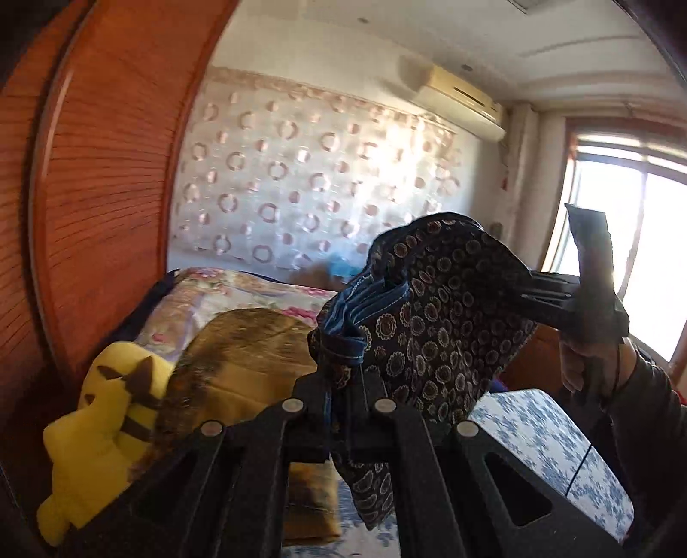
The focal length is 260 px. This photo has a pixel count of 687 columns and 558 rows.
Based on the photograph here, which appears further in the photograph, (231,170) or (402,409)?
(231,170)

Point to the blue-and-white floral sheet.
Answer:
(554, 447)

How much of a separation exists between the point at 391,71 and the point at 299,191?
1300 mm

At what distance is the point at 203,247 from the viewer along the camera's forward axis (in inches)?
71.79

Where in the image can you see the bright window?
(644, 258)

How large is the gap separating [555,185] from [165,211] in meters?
2.582

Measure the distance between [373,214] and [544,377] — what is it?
1680mm

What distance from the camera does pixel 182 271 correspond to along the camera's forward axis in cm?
111.2

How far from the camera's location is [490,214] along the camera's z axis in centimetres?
220.3

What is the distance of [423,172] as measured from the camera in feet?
6.376

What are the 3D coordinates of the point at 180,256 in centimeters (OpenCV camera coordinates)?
(-127.3, -23.4, 180.0)

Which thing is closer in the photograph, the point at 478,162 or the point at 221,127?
the point at 221,127

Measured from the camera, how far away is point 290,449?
6.3 centimetres

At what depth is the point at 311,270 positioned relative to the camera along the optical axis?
207.4 cm

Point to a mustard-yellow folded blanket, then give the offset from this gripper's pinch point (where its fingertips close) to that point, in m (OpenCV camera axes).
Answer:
[253, 365], offset (-0.097, 0.054, 0.143)

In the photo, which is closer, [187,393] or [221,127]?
[187,393]

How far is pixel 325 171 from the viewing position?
1.822 m

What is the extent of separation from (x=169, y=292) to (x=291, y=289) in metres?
0.608

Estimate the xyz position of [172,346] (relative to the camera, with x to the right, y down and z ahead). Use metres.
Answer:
(-0.482, 0.171, 0.626)

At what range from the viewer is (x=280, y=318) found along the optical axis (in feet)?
1.133
